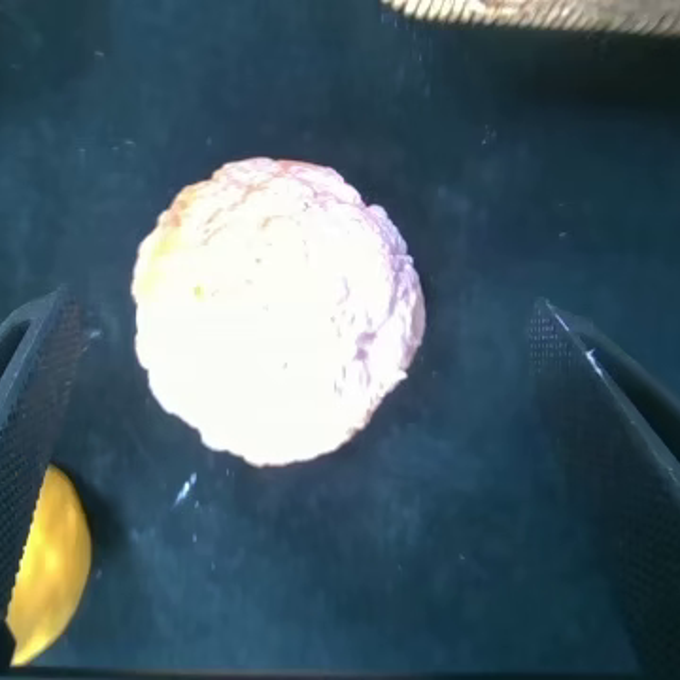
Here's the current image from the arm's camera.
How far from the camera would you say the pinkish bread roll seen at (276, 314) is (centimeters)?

13.0 centimeters

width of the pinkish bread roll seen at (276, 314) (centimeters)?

6.7 centimeters

